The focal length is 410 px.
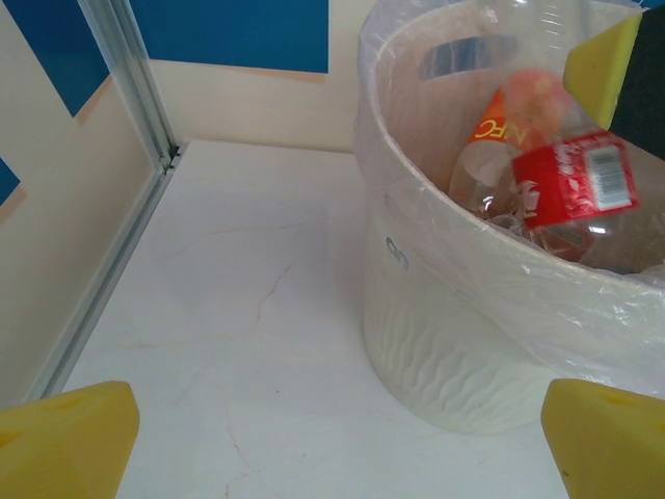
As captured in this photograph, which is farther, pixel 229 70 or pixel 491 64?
pixel 229 70

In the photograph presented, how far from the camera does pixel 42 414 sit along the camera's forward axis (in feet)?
0.243

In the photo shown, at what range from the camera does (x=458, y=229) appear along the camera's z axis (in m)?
0.173

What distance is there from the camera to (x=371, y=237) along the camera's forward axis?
290 millimetres

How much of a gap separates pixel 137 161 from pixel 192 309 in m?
0.286

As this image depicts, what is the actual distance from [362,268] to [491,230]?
35.1 cm

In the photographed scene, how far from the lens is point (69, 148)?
474 millimetres

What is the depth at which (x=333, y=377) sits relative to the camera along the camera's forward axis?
428 millimetres

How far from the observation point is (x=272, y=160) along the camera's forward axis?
63.2cm

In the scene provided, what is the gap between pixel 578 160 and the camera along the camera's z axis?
232 millimetres

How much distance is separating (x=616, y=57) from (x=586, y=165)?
103 millimetres

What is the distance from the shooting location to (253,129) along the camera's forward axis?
638 millimetres

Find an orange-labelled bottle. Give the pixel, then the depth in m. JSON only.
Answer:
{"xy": [509, 114], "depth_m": 0.295}

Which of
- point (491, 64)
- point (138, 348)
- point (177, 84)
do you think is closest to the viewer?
point (491, 64)

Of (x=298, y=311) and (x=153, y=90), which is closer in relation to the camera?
(x=298, y=311)

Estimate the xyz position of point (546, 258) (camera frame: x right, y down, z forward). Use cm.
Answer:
(8.1, 0.4, 15.5)

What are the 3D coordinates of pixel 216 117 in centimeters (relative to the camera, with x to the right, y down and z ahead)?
(-18.0, -20.2, 62.9)

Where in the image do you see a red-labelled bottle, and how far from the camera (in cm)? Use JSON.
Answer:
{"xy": [577, 182], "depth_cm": 23.1}
